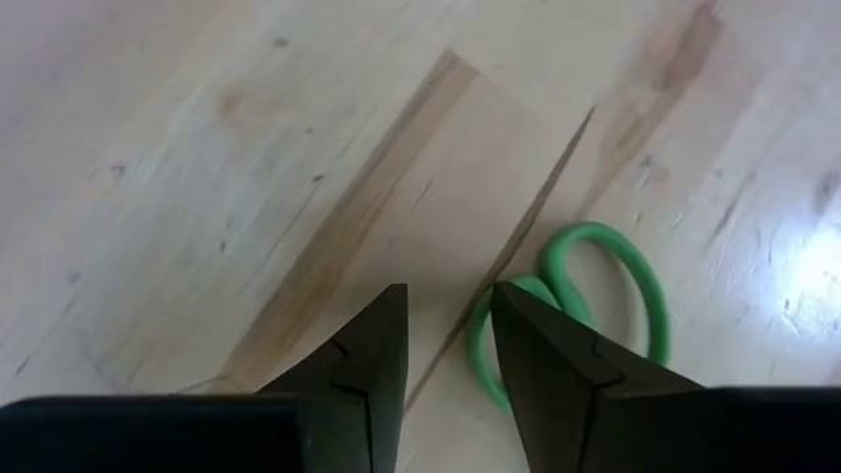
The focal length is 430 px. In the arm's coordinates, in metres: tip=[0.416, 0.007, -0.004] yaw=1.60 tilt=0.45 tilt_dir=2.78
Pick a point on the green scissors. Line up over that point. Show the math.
Green scissors: pixel (549, 287)
Where the gripper would land: (454, 305)
Offset right in the picture ≈ 0.026 m
Offset up in the picture ≈ 0.004 m
Picture right, in the arm's axes = (cos(yaw), sin(yaw)) = (cos(1.60), sin(1.60)) = (-0.029, 1.000)
Picture up, in the arm's axes = (-sin(yaw), cos(yaw)) = (-1.000, -0.029)
Move = offset right · picture right + offset up · picture up = 0.026 · (-0.029, 1.000) + 0.004 · (-1.000, -0.029) = (-0.005, 0.026) m
Goal = tip + move = (0.416, 0.007) + (-0.005, 0.026) = (0.411, 0.033) m
Length of the move = √((-0.005)² + 0.026²) = 0.026 m
Already lined up (within 0.02 m)? 0.026 ≥ 0.02, so no
